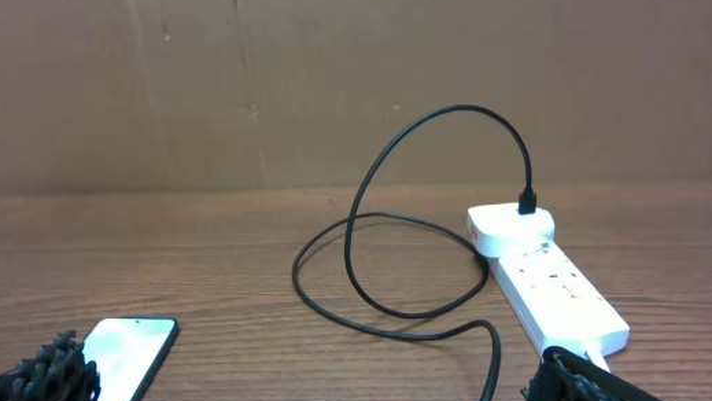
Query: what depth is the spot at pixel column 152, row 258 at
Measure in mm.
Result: Around 477 millimeters.
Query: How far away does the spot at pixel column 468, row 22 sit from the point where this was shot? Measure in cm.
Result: Around 53.2 centimeters.
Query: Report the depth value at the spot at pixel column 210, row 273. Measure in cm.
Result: Around 44.7 centimeters.
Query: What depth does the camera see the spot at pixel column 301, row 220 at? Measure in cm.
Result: Around 54.1 centimeters.
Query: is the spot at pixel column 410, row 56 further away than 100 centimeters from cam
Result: Nope.
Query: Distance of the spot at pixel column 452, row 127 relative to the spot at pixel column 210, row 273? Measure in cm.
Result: Around 35.1 centimeters.
